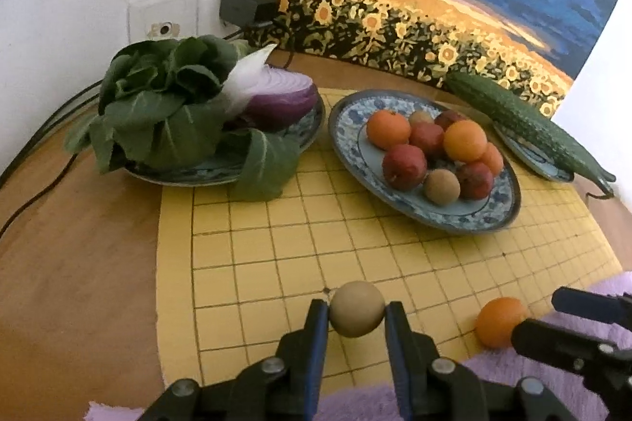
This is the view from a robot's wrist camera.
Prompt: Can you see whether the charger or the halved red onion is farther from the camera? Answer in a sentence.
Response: The charger lies farther out.

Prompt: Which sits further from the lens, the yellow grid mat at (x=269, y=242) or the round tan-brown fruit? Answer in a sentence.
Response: The yellow grid mat is further.

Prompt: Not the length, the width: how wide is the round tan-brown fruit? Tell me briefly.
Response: About 0.9 inches, judging by the image.

